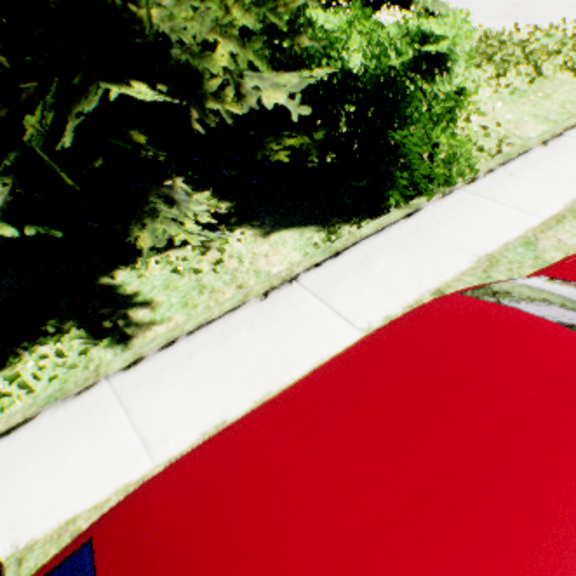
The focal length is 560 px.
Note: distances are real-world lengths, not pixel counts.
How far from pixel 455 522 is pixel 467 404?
15.5 inches

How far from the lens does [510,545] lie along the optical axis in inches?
53.3

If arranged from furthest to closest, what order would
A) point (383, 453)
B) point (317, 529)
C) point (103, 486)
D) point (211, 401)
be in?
1. point (211, 401)
2. point (103, 486)
3. point (383, 453)
4. point (317, 529)

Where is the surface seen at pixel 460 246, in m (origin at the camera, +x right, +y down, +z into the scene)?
(1.65, -0.40, 5.11)

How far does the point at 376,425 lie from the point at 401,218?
4308 mm

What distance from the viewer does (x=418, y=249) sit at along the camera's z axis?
17.2 ft

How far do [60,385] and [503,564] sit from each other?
445cm

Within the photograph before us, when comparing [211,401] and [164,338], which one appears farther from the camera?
[164,338]

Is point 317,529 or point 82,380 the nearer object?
point 317,529

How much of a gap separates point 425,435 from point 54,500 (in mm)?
3091

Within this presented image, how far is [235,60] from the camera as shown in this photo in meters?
4.62

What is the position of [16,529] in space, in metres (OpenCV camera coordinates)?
(-1.64, 1.49, 3.82)

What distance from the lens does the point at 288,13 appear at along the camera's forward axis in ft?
15.3

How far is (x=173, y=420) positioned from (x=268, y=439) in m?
2.55

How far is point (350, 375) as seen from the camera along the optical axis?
1.97 meters

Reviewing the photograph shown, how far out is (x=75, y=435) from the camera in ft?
14.3

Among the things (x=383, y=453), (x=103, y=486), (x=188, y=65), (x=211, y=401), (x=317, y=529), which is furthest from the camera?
(x=188, y=65)

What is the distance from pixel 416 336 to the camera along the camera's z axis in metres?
2.06

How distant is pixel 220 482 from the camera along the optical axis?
177 centimetres

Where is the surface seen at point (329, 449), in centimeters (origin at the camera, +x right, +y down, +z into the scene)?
(14, 49, 173)

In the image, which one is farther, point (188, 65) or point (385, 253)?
point (385, 253)

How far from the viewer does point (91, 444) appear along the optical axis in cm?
426

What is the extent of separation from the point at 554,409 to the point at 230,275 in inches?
176
